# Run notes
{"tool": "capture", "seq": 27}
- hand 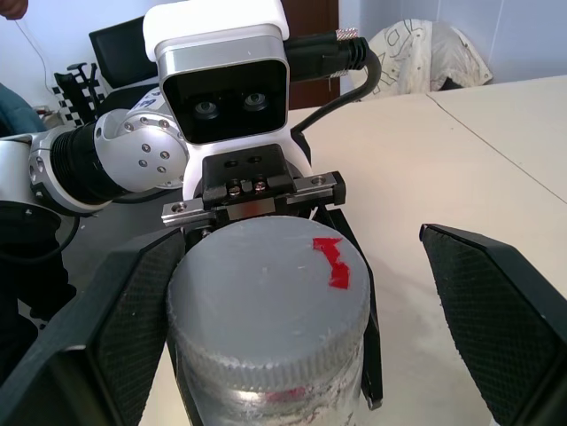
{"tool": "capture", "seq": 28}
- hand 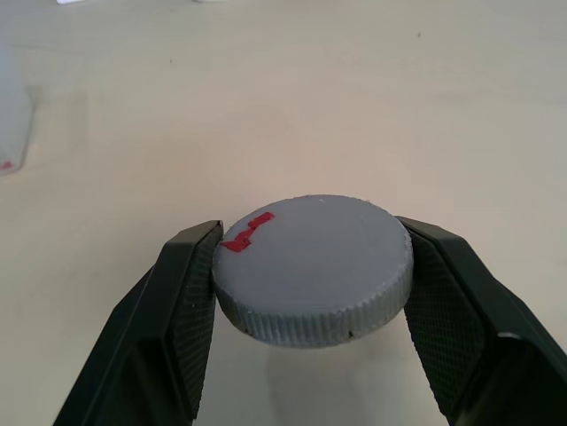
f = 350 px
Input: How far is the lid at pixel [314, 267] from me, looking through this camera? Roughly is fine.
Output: around 8 cm
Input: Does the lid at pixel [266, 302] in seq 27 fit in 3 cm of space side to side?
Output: nope
